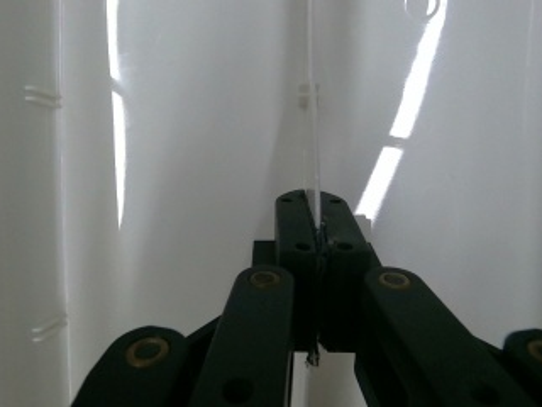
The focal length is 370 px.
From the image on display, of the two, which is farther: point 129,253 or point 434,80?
point 129,253

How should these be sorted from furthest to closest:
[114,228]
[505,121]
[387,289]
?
1. [114,228]
2. [505,121]
3. [387,289]

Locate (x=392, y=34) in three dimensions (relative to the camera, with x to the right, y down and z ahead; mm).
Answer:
(51, -71, 152)

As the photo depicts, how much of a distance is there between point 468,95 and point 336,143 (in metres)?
0.06

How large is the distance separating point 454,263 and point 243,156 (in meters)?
0.11

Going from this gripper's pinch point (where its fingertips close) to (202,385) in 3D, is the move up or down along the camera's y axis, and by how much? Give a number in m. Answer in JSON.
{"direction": "down", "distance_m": 0.019}

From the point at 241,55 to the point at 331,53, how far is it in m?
0.04

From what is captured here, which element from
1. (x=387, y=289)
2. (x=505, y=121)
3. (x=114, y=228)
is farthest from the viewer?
(x=114, y=228)

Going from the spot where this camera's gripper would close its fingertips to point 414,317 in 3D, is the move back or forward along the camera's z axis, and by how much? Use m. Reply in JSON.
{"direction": "back", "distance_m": 0.048}

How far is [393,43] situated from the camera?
0.500 ft

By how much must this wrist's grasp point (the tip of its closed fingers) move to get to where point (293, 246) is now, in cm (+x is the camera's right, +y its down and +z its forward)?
(-0.6, 0.4, -2.7)

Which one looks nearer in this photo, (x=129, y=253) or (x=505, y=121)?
(x=505, y=121)

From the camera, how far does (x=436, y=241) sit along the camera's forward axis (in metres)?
0.16

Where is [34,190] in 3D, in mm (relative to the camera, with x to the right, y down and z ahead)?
(-107, -6, 166)

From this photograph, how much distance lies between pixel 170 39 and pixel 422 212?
0.450ft

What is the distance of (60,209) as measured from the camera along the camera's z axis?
17.7cm

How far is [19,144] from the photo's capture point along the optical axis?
15.7 centimetres

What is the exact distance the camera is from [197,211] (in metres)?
0.17

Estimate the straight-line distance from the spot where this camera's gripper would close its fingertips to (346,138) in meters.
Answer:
0.06

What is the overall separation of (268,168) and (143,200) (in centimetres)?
6.1

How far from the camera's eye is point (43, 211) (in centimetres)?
17.0

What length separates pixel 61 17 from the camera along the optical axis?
16.9 cm

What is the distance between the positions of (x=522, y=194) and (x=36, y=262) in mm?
219

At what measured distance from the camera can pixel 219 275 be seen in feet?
0.57

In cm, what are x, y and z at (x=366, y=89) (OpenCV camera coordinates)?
(4.1, -4.9, 15.6)

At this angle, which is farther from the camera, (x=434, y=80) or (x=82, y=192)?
(x=82, y=192)

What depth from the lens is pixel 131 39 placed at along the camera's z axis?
6.62 inches
